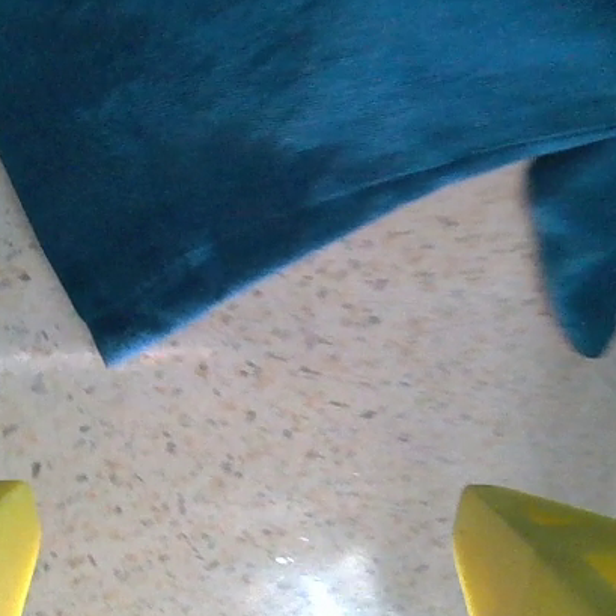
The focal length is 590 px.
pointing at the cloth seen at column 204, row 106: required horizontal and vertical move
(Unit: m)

left: 0.01 metres / up: 0.05 metres

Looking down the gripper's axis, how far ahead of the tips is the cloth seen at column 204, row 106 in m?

0.05 metres

